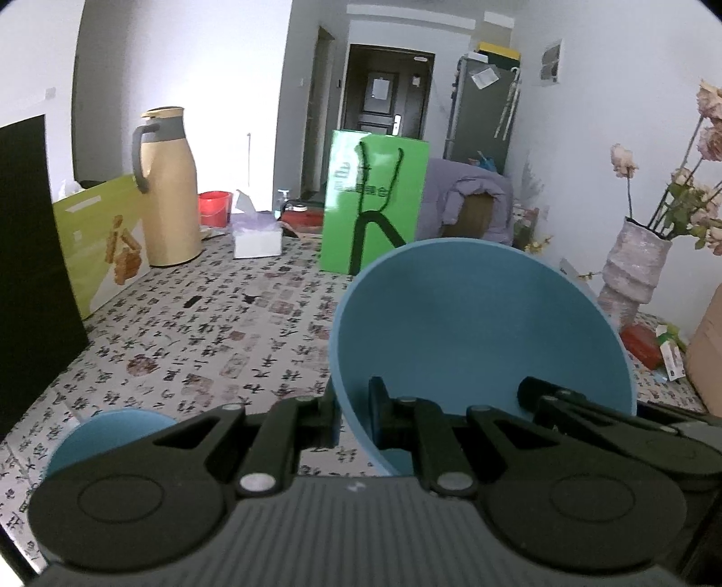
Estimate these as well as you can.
Which has the larger distance to the camera, the tissue box at (257, 237) or the patterned table at (216, 343)? Reply in plain English. The tissue box is farther.
How far does the camera sit from the green snack box at (104, 244), in centimeters? No need to be exact. Reply in plain English. 46 centimetres or so.
What's the depth of the green paper bag at (374, 203) in this frame, in centimeters? No need to be exact. Reply in plain English. I'd say 61 centimetres.
Tell me which of the tan thermos jug at (169, 189) and the large blue bowl at (478, 343) sits nearer to the lens. Reply in plain English. The large blue bowl.
i need the depth for the surface at (387, 67)
Give it in centimeters. No need to be exact. Reply in plain English. Its depth is about 410 centimetres.
Tell me the distance between the camera and the surface at (419, 323). Give it in centimeters. No need to be exact. Reply in plain English. About 20 centimetres from the camera.
Estimate how far from the lens the surface at (578, 83) is. Give it in centimeters. No need to be exact. Reply in plain English. That's 136 centimetres.
